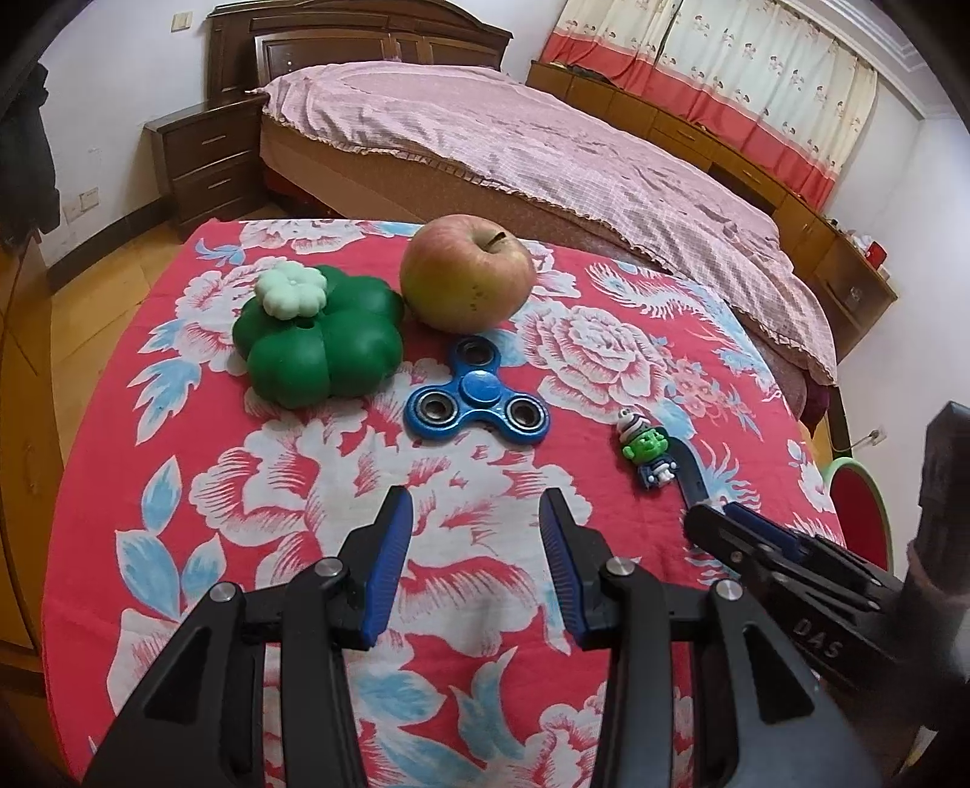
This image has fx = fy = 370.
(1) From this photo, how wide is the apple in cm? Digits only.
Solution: 6.9
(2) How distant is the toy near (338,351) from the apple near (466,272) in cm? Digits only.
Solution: 7.2
